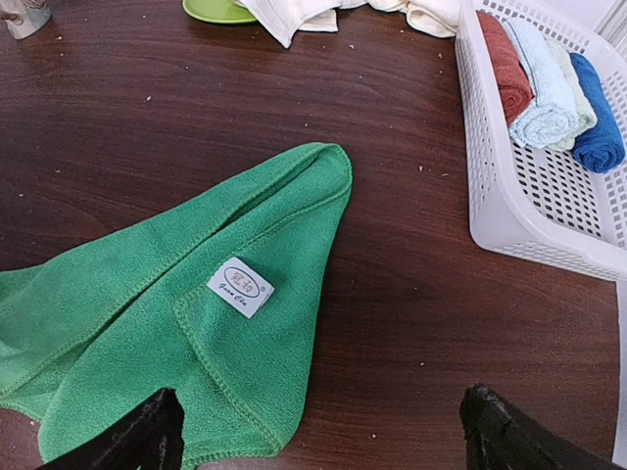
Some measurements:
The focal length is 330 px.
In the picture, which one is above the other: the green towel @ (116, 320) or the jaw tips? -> the green towel @ (116, 320)
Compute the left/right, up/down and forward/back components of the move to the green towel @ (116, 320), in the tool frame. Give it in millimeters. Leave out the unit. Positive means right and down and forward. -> (-131, 37, 80)
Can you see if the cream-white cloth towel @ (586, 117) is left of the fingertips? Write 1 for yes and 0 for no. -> 0
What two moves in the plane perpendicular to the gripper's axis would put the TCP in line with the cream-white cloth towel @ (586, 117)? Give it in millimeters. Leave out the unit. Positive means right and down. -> (276, -95)
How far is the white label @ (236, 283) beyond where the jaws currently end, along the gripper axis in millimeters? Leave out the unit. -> 100
